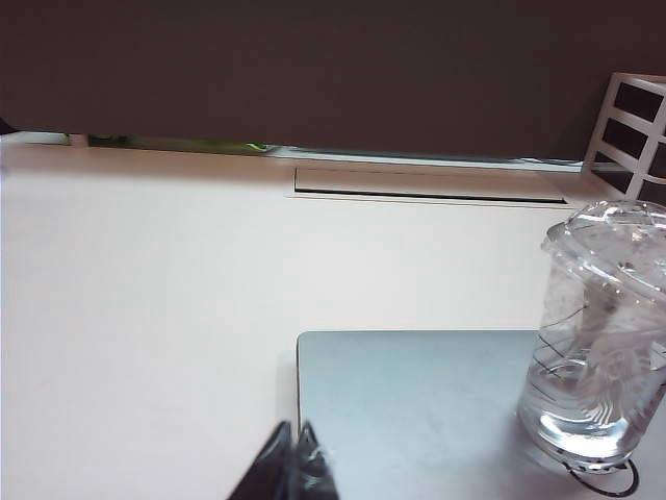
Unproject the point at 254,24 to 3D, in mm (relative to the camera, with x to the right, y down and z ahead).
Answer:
(-114, -294, 617)

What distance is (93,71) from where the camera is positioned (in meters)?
0.636

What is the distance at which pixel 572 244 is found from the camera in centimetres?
22.3

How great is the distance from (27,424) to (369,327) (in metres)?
0.230

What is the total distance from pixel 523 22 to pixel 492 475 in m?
0.597

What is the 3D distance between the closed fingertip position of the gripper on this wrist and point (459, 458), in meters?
0.185

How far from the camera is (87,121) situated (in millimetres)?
670

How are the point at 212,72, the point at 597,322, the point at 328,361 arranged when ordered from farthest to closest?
the point at 212,72, the point at 328,361, the point at 597,322

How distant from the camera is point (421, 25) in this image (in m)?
0.629

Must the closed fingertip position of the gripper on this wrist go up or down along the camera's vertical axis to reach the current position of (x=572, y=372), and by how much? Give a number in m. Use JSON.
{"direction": "down", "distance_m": 0.022}

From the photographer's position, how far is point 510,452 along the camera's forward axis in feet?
0.839

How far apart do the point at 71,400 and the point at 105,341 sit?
0.181ft

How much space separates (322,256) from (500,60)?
40.8 cm

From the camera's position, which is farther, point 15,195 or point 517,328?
point 15,195

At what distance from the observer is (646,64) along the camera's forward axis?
0.670 m

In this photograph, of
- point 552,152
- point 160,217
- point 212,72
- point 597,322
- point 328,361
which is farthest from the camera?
point 552,152

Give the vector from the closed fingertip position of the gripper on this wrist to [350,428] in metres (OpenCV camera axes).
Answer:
(0.014, 0.060, 0.165)

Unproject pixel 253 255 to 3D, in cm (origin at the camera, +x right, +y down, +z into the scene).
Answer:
(-8.6, 0.4, 45.6)

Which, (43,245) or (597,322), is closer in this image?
(597,322)

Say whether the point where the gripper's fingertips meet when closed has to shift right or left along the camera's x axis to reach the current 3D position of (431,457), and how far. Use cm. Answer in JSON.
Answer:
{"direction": "right", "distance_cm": 5.6}

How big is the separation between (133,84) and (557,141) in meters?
0.618

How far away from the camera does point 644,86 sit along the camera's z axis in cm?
61.2

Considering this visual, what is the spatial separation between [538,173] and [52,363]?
68.8cm

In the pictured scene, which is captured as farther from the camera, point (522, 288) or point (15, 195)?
point (15, 195)

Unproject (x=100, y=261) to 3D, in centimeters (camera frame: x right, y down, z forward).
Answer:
(-21.6, 1.0, 42.4)

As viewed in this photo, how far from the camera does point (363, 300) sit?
1.330 feet

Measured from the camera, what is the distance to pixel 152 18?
0.606 meters
